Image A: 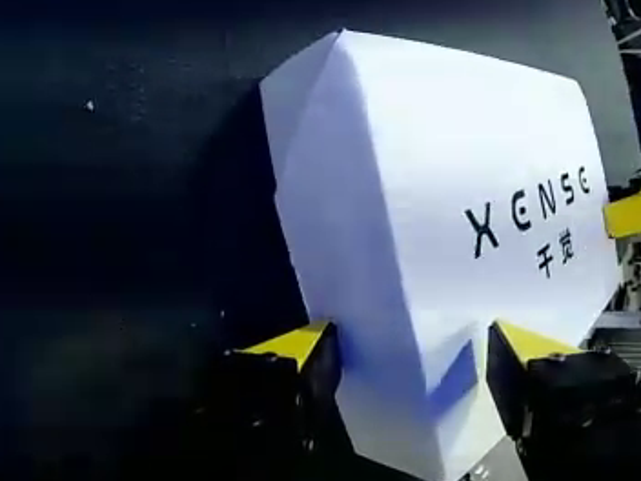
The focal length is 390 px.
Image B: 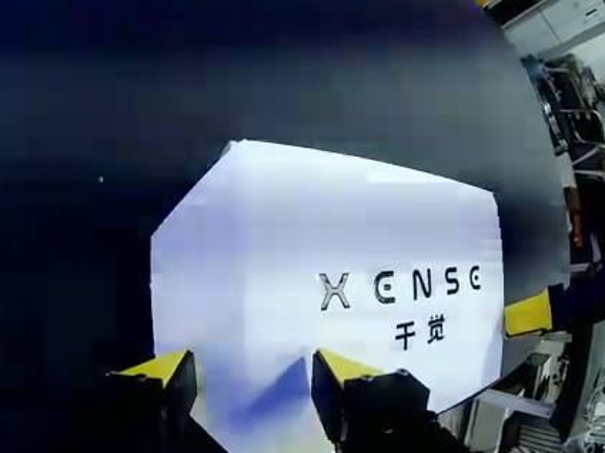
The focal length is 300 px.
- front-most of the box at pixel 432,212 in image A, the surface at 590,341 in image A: box at pixel 432,212 in image A
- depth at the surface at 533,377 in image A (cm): 7.2
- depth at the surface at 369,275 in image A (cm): 10.2
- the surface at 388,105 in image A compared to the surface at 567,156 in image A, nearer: surface at 388,105 in image A
